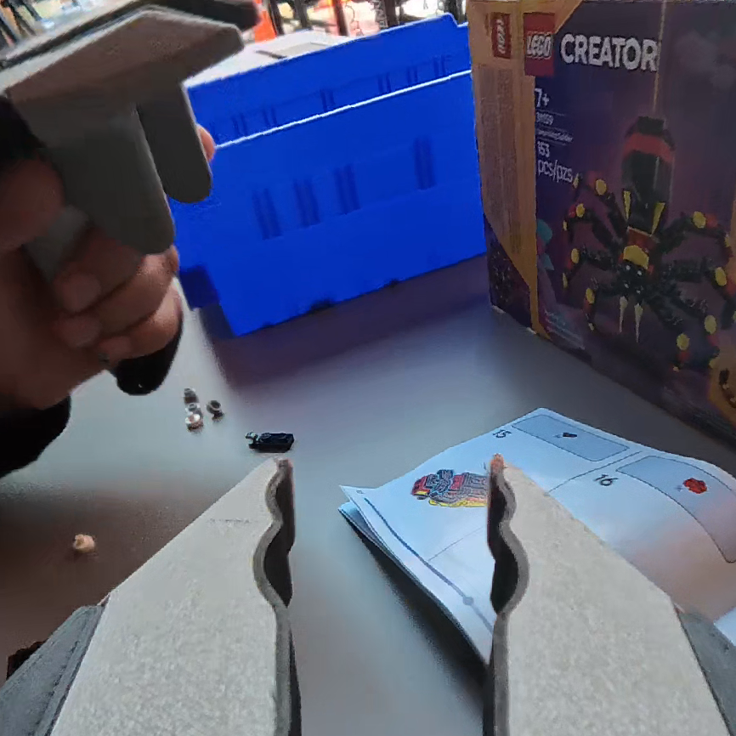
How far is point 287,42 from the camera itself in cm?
187.6

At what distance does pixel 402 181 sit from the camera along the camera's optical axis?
419mm

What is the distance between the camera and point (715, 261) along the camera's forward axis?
23.8 cm

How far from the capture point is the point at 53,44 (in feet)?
0.81

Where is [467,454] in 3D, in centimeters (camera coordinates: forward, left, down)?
(27.6, -4.1, 3.8)

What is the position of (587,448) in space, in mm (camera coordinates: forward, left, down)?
(257, -84, 33)

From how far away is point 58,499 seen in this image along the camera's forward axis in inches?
12.69

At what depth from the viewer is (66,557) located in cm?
28.3

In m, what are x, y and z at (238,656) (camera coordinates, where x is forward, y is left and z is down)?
(0.079, 0.016, 0.036)

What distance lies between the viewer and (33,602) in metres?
0.26

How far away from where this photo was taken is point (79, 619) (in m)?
0.09

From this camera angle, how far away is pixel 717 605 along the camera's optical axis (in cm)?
19.1
